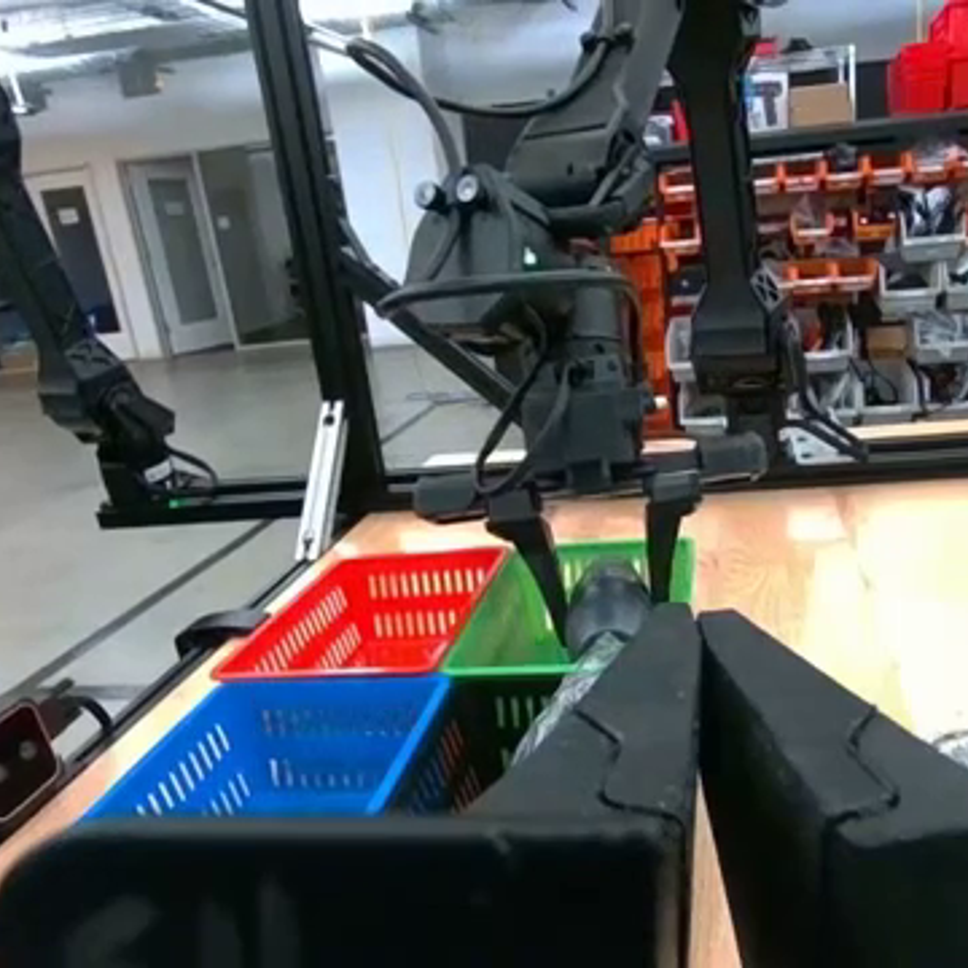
[INFO] the green tray at x=506, y=643 L/R of the gripper: left
[INFO] forward fingertip travel left to the green tray at x=506, y=643: 0.310 meters
[INFO] Image up/down needed from the gripper axis for the green tray at x=506, y=643: down
